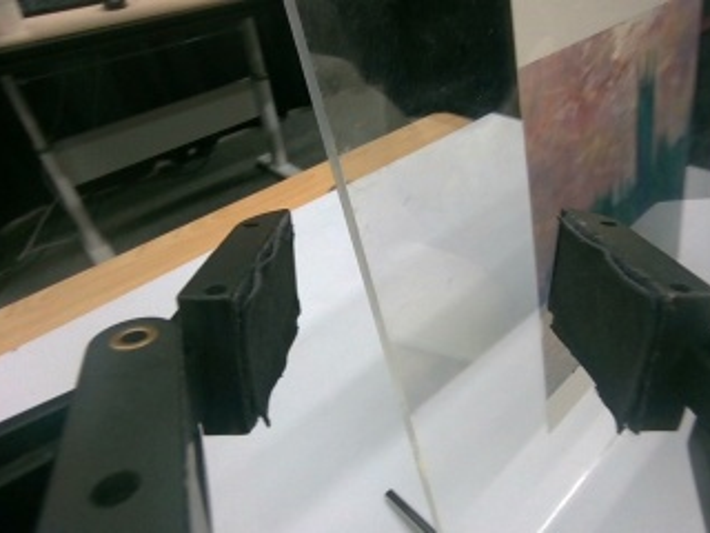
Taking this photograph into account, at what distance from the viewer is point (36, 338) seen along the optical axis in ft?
1.407

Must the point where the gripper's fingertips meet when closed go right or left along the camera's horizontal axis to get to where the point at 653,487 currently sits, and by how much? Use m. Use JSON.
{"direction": "right", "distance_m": 0.146}

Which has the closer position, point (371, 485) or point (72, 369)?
point (371, 485)

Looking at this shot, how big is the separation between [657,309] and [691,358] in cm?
1.0

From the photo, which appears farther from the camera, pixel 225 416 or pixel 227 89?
pixel 227 89

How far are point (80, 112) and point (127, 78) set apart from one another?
0.682 feet

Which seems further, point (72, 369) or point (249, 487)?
point (72, 369)

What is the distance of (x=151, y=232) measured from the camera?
1745 mm

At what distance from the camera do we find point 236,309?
3.03 inches

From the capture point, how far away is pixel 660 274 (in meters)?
0.076

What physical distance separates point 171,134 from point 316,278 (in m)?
1.530

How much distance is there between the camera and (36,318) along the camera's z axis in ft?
1.480

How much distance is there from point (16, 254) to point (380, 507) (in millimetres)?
1836

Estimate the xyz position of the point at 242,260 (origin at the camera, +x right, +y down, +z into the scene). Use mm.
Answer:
(-20, -1, 88)

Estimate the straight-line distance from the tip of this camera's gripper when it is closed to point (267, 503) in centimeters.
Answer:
21.8

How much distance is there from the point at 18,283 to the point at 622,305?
185.0 cm

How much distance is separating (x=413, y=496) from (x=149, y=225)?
5.664ft

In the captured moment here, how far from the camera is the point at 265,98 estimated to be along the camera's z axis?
6.028ft

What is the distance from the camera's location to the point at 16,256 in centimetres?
168.2

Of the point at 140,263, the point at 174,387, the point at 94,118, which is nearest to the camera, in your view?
the point at 174,387

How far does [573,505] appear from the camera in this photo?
0.243 m

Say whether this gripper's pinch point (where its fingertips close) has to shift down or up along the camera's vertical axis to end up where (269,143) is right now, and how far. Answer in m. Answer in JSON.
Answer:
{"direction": "up", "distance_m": 0.487}

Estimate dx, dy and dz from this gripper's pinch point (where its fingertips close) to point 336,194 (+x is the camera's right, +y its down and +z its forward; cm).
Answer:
(-3.3, -7.4, 42.3)

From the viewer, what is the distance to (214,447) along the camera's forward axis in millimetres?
300

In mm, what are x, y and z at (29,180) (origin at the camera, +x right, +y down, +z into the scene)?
(-1066, -282, 1665)

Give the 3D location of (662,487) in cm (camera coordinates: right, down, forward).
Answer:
(16.4, 11.8, 24.3)

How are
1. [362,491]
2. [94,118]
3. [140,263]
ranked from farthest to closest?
1. [94,118]
2. [140,263]
3. [362,491]
